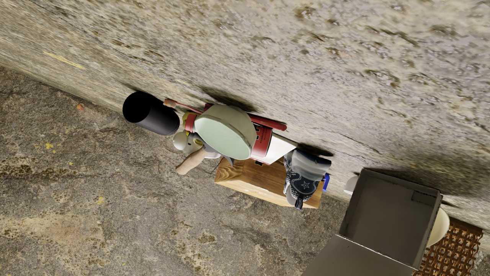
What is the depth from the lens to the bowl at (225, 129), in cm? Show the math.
Edge pixels: (195, 131), (256, 131)
Real span across the line of sight ≈ 11.0 cm
Apparent span = 256 - 195 = 61 px
Focal length ≈ 350 px
Depth = focal length * real span / apparent span = 350 * 11.0 / 61 = 63.1 cm
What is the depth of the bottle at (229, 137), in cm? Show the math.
Edge pixels: (191, 114), (260, 158)
Real span across the line of sight ≈ 16.9 cm
Apparent span = sqrt((260 - 191)^2 + (158 - 114)^2) = 82 px
Depth = focal length * real span / apparent span = 350 * 16.9 / 82 = 72.1 cm
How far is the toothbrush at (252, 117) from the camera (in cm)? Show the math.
Edge pixels: (204, 106), (287, 127)
Real span across the line of sight ≈ 16.2 cm
Apparent span = sqrt((287 - 204)^2 + (127 - 106)^2) = 86 px
Depth = focal length * real span / apparent span = 350 * 16.2 / 86 = 65.9 cm
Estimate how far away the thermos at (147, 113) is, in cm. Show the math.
Edge pixels: (123, 102), (179, 126)
Real span across the line of sight ≈ 17.4 cm
Apparent span = sqrt((179 - 123)^2 + (126 - 102)^2) = 61 px
Depth = focal length * real span / apparent span = 350 * 17.4 / 61 = 99.8 cm
